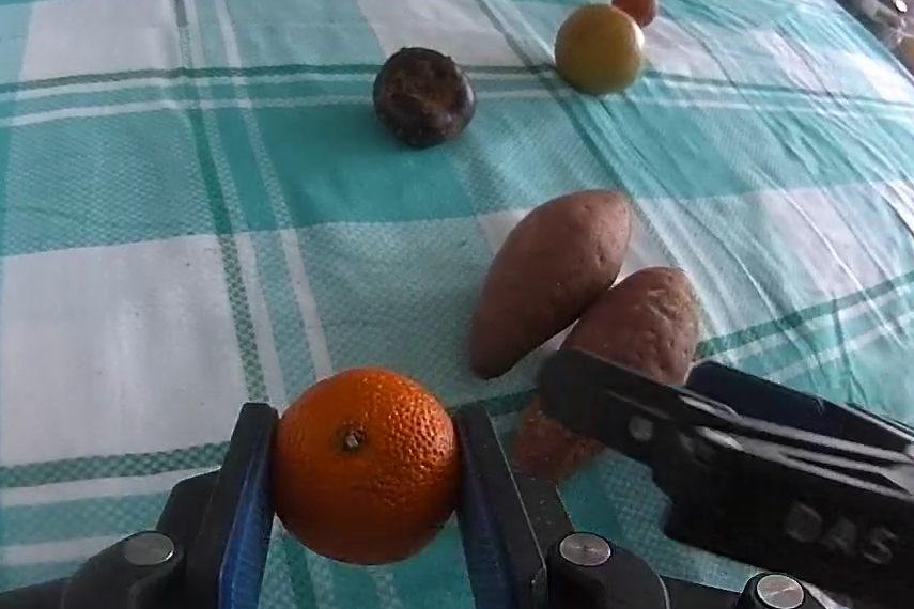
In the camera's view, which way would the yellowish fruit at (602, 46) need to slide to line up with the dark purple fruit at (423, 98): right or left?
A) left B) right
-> A
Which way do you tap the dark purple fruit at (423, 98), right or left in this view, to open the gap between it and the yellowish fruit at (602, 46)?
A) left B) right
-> A
